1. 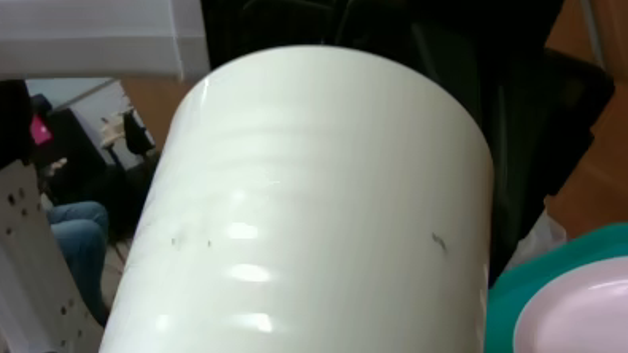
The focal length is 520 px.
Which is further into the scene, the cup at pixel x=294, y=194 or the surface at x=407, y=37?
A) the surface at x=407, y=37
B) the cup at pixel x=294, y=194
A
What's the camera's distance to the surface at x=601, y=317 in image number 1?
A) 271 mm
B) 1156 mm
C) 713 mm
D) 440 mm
D
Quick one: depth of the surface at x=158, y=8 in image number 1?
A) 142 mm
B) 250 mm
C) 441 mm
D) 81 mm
B
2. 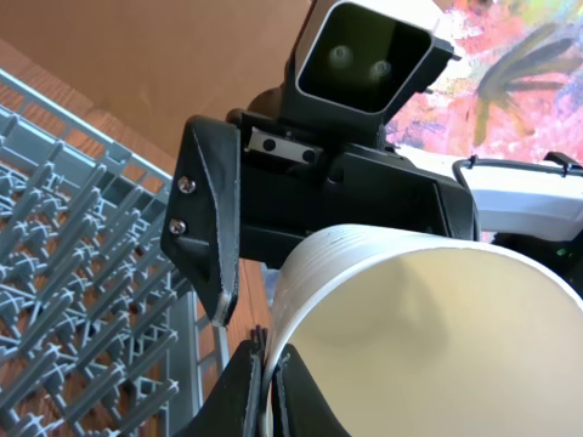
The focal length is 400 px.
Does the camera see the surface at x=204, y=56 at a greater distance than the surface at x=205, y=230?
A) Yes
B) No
A
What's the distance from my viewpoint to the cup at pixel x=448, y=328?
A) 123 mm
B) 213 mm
A
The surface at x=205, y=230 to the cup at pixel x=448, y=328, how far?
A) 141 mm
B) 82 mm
B
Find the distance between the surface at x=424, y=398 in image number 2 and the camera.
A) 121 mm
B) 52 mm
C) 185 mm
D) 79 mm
A
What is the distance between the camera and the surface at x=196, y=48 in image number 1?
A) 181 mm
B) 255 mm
B
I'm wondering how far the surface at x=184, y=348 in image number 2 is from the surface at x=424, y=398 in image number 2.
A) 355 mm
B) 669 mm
A
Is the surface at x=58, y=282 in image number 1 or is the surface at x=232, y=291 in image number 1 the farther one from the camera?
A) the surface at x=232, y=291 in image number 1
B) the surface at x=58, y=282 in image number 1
B
